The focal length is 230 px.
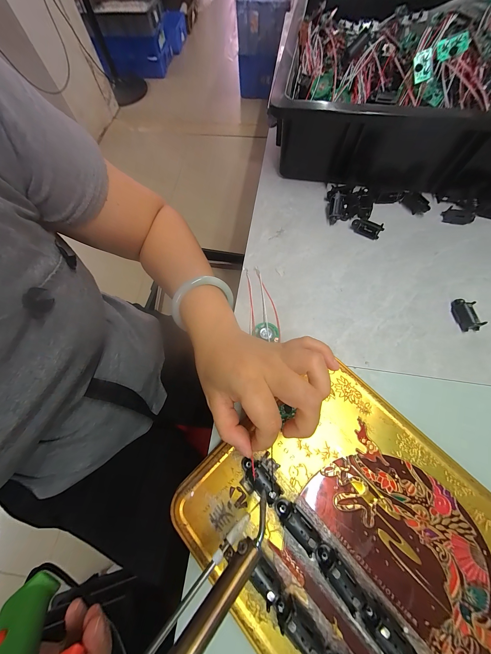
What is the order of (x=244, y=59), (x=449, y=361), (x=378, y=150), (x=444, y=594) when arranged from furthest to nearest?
(x=244, y=59)
(x=378, y=150)
(x=449, y=361)
(x=444, y=594)

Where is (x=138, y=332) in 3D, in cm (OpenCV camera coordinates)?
(-16.8, 0.8, 36.0)

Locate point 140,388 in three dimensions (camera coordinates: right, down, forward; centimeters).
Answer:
(-14.9, 8.8, 32.7)

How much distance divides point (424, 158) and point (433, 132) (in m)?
0.04

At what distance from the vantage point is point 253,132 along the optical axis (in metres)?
1.67

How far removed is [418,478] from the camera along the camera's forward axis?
182mm

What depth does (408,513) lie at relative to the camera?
0.17 metres

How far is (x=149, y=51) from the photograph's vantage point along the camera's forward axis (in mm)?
1791

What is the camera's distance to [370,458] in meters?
0.19

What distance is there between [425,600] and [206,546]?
0.15 metres

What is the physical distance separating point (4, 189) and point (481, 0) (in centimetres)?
61.1

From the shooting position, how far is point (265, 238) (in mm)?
294

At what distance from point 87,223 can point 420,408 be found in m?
0.36

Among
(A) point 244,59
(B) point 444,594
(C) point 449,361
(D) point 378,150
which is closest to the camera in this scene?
(B) point 444,594

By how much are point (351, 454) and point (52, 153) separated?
0.32 metres

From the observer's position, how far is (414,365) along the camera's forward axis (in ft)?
0.75

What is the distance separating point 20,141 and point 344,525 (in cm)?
34.0

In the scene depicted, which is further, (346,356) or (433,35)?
(433,35)

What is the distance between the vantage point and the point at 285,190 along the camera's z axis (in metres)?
0.33

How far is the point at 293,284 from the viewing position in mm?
269

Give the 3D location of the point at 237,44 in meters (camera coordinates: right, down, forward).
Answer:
(-0.060, -2.015, 1.646)

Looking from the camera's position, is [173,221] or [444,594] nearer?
[444,594]

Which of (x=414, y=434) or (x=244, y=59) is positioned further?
(x=244, y=59)
